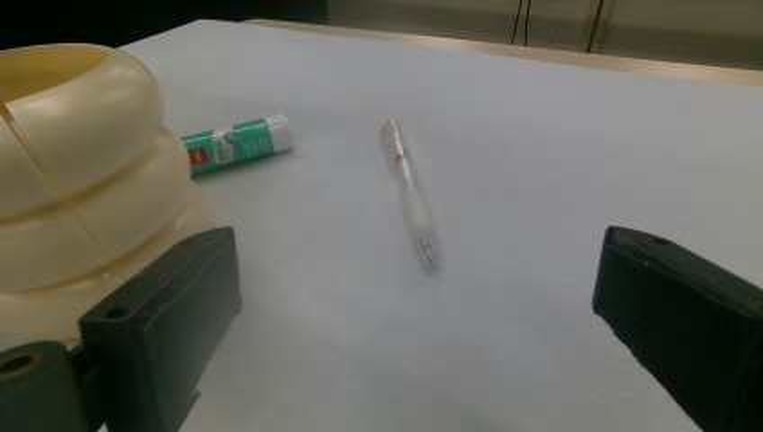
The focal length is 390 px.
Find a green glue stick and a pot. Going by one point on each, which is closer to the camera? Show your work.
Green glue stick: pixel (240, 143), depth ≈ 25.9 cm
Pot: pixel (81, 180), depth ≈ 13.3 cm
Depths: 13.3 < 25.9
Answer: pot
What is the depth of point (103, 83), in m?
0.14
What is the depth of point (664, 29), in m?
1.20
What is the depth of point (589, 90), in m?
0.32
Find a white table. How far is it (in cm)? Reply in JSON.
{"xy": [540, 134], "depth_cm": 27.2}
